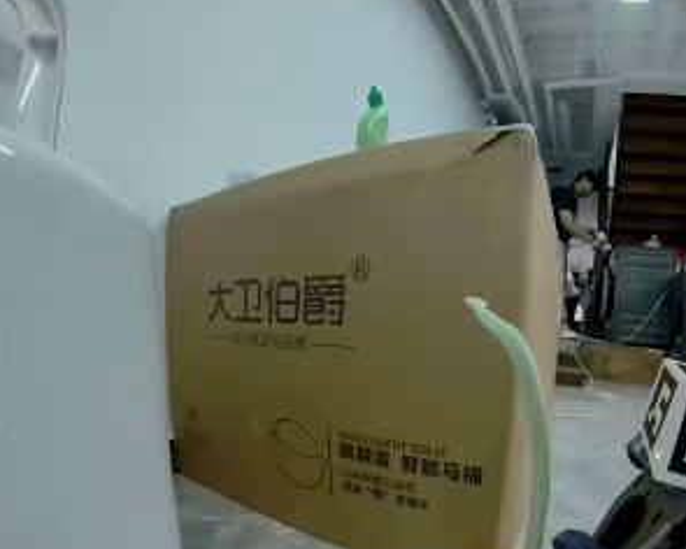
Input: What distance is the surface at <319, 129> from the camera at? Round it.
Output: 53 inches
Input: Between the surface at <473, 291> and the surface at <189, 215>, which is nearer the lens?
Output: the surface at <473, 291>
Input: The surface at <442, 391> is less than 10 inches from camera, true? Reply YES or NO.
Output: NO
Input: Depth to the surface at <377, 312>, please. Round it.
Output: 19 inches
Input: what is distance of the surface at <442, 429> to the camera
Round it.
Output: 16 inches
